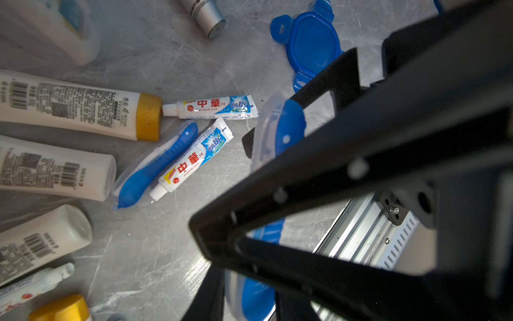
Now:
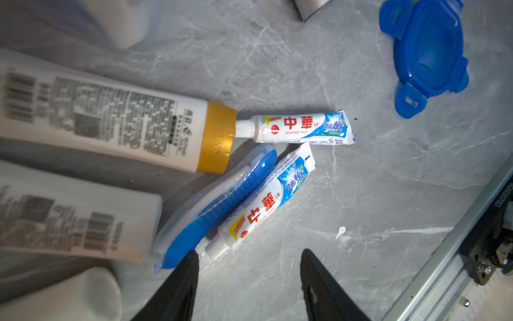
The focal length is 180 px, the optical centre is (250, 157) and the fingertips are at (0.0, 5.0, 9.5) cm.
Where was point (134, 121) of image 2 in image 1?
[89, 105]
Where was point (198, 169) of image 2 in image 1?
[137, 136]
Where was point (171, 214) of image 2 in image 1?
[124, 170]
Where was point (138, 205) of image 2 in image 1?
[96, 160]
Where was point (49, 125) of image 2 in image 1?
[36, 110]
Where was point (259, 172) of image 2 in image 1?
[185, 139]
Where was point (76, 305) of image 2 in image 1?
[58, 221]
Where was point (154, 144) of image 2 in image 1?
[104, 119]
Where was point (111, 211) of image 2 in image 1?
[78, 162]
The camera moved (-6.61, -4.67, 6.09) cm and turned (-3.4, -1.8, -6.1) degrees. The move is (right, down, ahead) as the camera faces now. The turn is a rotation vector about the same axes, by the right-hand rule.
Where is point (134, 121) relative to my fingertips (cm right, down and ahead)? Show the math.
Same point in image 1: (89, 105)
Lens distortion: small, but non-square pixels can throw off triangulation
Depth ~ 9.1 cm
Right of the camera = (x - centre x) * depth / focal length = (134 - 250) * 9.1 / 180 = -5.9 cm
Down from the camera = (y - centre y) * depth / focal length = (121 - 157) * 9.1 / 180 = -1.8 cm
From the fingertips = (right, down, depth) - fingertips = (-5.9, -1.8, 9.1) - (0.0, 5.0, 9.5) = (-5.9, -6.8, -0.4) cm
Between the fingers? no
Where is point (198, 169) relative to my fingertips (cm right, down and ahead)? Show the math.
Same point in image 1: (137, 136)
Lens distortion: small
Without the rotation = (137, 136) rotated by (3.4, 1.8, 6.1) degrees = (147, 114)
Shift in y = 114 - 169 = -55 px
Pixels from centre = 114 - 157 = -43 px
Depth = (focal length * move down - pixels from centre * move ahead) / shift = (180 * (-4.67) - (-43) * 6.09) / (-55) = (-840.6 - (-261.87)) / (-55) = -578.73 / (-55) = 10.5 cm
Right of the camera = (x - centre x) * depth / focal length = (198 - 250) * 10.5 / 180 = -3.0 cm
Down from the camera = (y - centre y) * depth / focal length = (169 - 157) * 10.5 / 180 = 0.7 cm
From the fingertips = (right, down, depth) - fingertips = (-3.0, 0.7, 10.5) - (0.0, 5.0, 9.5) = (-3.0, -4.3, 1.0) cm
Between the fingers? no
